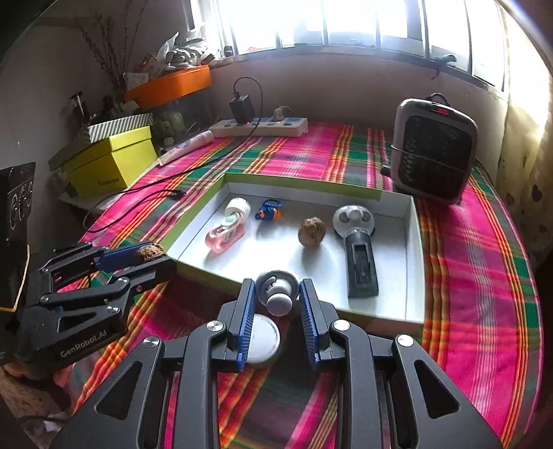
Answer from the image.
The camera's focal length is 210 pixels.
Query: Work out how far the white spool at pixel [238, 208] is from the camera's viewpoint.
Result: Approx. 233 mm.
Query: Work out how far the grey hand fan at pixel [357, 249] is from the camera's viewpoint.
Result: Approx. 178 mm.
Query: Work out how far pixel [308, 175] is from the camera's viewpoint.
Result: Approx. 310 mm.
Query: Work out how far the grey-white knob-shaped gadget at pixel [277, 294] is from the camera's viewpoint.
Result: Approx. 102 mm.
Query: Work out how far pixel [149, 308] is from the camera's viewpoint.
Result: Approx. 183 mm.
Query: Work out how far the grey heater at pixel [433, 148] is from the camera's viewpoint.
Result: Approx. 191 mm.
